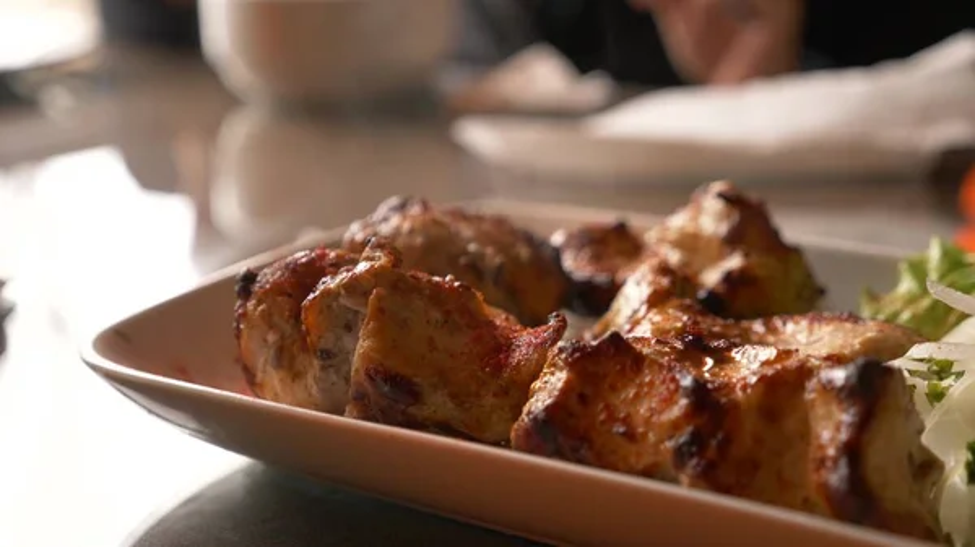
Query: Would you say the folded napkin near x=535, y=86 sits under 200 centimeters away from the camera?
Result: yes
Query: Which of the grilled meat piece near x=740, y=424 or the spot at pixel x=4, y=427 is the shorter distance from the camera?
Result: the grilled meat piece near x=740, y=424
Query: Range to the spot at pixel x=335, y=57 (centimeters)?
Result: 93.1 centimeters
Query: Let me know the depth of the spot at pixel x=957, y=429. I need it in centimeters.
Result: 40.2 centimeters
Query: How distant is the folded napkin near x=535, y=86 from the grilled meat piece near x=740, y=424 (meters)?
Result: 0.666 meters
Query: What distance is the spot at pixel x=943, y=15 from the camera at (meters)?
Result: 1.179 meters
